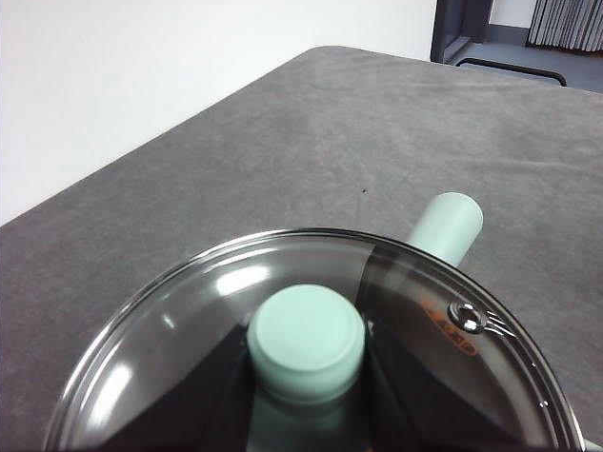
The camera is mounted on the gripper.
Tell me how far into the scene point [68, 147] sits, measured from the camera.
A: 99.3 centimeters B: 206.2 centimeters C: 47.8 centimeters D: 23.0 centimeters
C
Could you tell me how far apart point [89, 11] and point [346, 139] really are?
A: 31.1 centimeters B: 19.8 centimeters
A
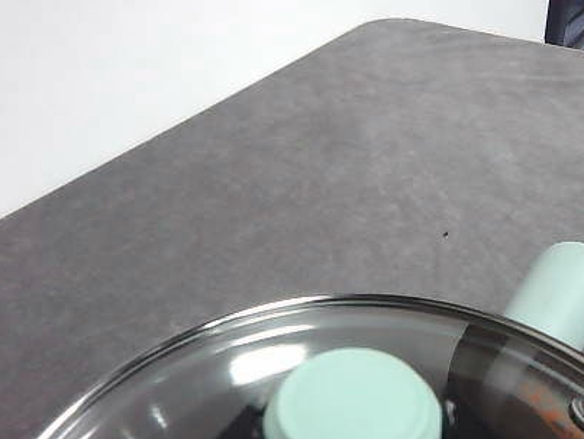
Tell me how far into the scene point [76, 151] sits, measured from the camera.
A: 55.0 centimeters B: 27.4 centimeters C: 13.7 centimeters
A
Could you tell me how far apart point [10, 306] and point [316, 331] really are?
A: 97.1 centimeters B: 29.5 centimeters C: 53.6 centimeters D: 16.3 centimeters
B
